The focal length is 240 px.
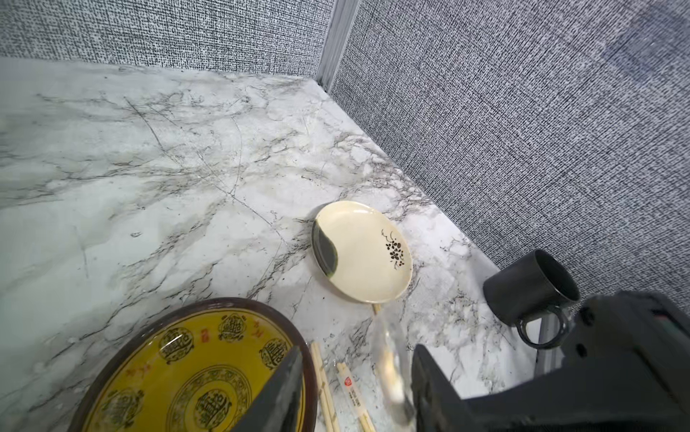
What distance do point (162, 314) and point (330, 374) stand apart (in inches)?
5.93

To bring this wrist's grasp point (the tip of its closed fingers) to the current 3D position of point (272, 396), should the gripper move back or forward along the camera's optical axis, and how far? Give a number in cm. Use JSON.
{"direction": "back", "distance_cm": 2.9}

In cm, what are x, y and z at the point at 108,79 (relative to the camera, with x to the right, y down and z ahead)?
(-31.5, -16.9, 31.0)

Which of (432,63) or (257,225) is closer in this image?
(257,225)

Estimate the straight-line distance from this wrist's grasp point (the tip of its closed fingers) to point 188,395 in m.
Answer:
0.16

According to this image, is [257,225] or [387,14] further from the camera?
[387,14]

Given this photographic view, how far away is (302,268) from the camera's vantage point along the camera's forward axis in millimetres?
276

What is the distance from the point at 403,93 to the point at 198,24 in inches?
15.60

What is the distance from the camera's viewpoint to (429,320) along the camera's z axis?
0.31 meters

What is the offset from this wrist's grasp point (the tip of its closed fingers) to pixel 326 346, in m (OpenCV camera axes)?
(-0.027, 0.065, 0.142)

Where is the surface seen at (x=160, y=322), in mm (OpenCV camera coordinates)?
(-149, 74, 186)

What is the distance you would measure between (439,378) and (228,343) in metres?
0.19

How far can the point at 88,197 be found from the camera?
22.1cm

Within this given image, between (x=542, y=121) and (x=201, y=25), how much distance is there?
594 mm

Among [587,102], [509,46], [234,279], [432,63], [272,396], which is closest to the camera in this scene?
[272,396]

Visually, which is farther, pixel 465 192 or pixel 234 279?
pixel 465 192

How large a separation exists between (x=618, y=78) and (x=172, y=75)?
65.5cm

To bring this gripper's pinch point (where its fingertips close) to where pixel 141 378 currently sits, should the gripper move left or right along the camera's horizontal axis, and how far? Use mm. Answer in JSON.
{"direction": "left", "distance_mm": 147}

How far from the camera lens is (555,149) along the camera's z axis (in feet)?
1.34

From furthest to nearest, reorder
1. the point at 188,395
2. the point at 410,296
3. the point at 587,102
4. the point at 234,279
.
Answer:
1. the point at 587,102
2. the point at 410,296
3. the point at 234,279
4. the point at 188,395

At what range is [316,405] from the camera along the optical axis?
0.643 feet

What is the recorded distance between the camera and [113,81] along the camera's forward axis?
312 mm

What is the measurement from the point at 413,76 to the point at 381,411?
0.55 m

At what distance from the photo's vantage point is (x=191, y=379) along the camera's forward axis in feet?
0.59

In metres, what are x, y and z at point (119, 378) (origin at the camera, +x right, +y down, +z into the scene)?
(-0.156, 0.099, 0.161)

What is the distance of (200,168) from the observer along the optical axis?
29.2 cm

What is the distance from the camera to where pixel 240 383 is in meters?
0.19
